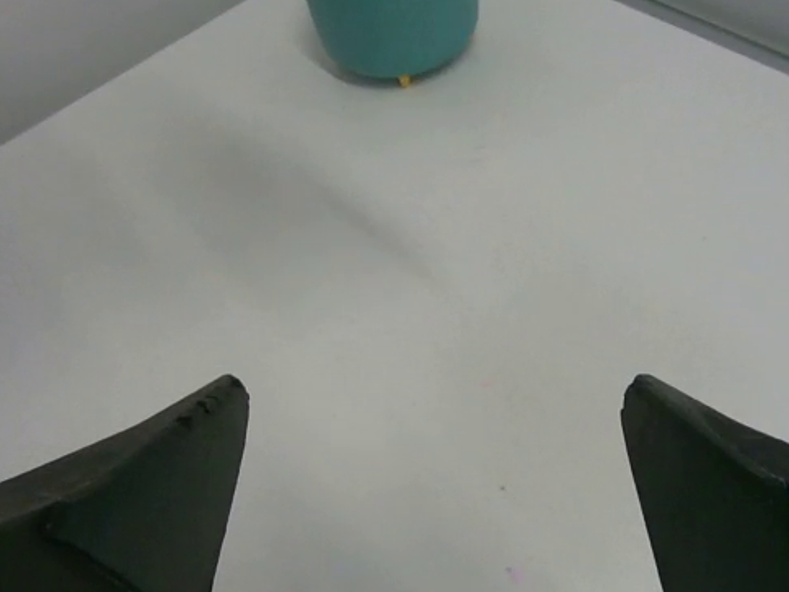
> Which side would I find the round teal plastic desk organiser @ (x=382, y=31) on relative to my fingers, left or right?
Easy: left.
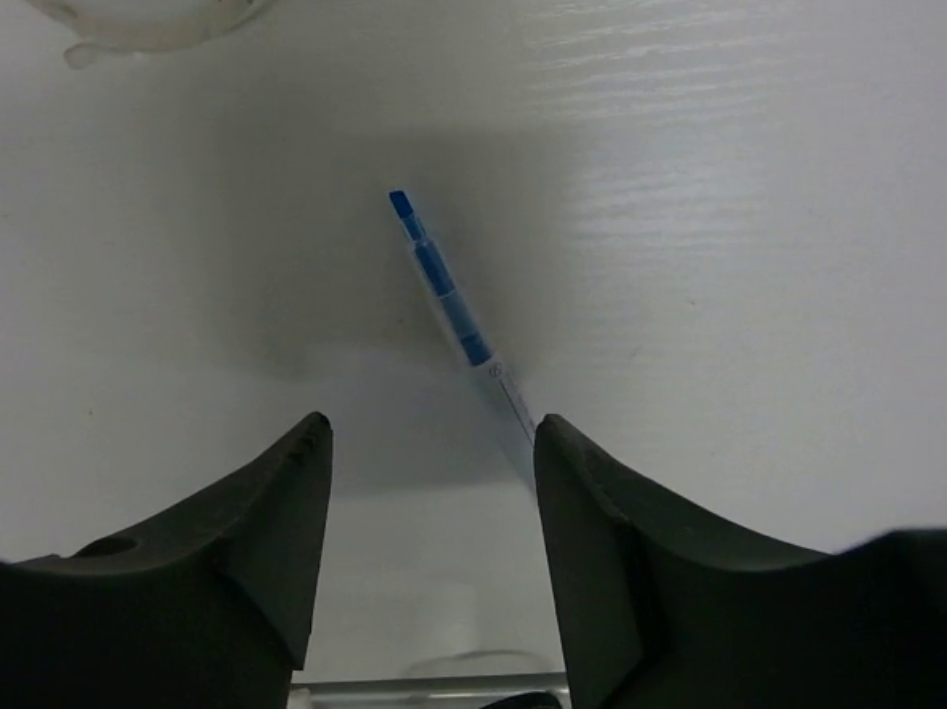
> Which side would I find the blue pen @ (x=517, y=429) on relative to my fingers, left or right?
Easy: right.
